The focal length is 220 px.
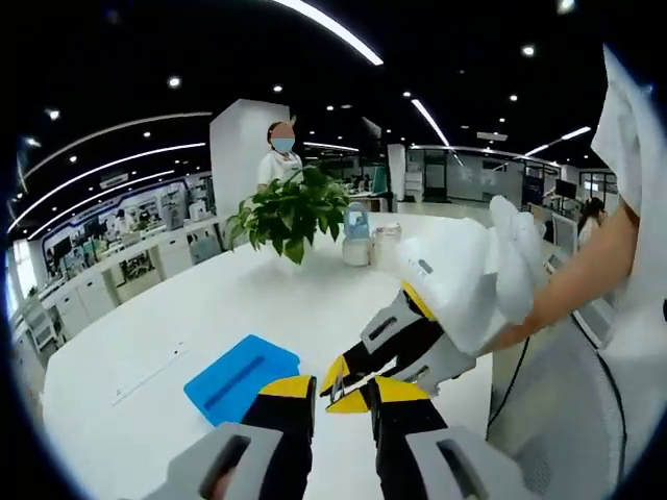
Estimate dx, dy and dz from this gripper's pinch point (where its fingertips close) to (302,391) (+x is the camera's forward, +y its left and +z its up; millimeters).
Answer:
(-28, 23, 4)

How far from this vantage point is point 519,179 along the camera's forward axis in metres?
4.114

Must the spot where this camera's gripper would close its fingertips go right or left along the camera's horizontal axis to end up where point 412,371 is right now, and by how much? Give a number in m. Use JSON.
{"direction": "right", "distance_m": 0.043}

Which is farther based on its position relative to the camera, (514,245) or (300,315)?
(300,315)

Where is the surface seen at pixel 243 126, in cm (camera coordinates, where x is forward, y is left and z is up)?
(228.7, 139.9, 196.4)

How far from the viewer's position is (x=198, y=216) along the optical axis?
2.610 metres

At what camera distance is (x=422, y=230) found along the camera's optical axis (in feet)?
3.686

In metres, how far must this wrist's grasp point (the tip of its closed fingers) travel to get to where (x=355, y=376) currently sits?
0.060

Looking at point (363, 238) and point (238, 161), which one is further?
point (238, 161)

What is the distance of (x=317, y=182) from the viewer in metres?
0.630

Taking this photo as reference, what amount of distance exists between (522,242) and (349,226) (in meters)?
0.658

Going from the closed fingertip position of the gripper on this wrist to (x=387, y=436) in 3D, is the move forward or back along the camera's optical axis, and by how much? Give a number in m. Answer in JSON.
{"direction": "back", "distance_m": 0.059}

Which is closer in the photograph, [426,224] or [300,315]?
[300,315]

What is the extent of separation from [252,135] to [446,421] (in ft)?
11.093

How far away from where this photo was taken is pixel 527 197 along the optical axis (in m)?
4.110

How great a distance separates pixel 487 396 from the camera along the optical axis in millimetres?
251

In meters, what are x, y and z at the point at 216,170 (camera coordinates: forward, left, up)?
(2.825, 2.087, 1.612)

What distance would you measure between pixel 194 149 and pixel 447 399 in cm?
532.9

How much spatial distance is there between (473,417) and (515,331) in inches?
7.77

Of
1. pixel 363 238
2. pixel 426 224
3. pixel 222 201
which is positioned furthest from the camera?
pixel 222 201

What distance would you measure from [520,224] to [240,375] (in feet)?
1.370

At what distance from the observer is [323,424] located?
25.1cm

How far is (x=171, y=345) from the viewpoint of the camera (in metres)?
0.382

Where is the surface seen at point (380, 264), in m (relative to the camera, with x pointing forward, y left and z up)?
(0.707, -0.114, 0.020)

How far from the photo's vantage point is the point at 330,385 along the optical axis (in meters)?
0.174

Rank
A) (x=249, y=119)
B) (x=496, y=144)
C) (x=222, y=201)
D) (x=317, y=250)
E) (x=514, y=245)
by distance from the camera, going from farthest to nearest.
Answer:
1. (x=496, y=144)
2. (x=222, y=201)
3. (x=249, y=119)
4. (x=317, y=250)
5. (x=514, y=245)

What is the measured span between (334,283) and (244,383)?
389 mm
